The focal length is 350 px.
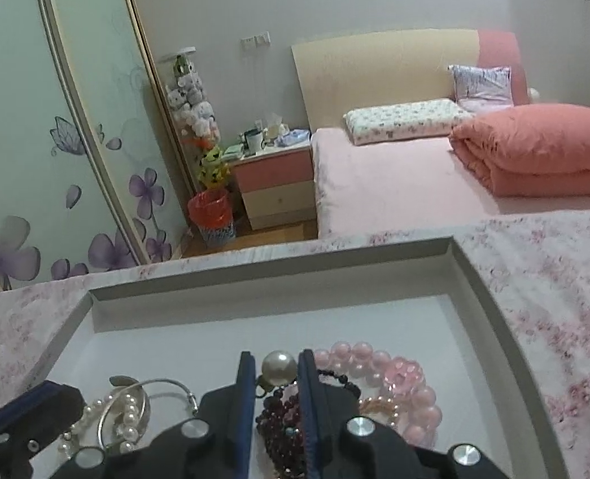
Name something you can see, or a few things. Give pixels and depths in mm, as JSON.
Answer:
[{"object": "pink bed", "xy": [419, 191], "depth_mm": 1126}, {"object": "pink beads", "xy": [390, 367], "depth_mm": 182}, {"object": "dark red beads", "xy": [282, 426], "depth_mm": 155}]

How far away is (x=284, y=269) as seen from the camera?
26.7 cm

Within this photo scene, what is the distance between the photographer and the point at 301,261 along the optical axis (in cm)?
26.4

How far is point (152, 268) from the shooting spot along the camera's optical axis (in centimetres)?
37.3

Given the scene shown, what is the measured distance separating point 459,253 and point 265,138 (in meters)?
1.906

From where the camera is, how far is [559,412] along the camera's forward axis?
13.2 cm

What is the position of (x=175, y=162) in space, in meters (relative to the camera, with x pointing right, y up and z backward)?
(-0.781, 0.524, -2.180)

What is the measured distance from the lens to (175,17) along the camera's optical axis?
179.9 cm

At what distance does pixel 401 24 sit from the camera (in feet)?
5.816

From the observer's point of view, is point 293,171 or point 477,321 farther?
point 293,171

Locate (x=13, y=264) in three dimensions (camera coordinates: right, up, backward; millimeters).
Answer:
(-914, -52, -855)

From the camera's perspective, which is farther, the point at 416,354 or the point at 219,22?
the point at 219,22

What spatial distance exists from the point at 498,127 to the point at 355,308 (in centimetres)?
104.2

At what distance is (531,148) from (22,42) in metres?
1.868

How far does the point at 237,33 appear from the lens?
6.114 feet

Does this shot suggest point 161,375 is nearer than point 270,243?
Yes

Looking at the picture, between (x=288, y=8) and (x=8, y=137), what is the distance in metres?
1.671

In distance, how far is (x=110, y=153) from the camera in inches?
58.23
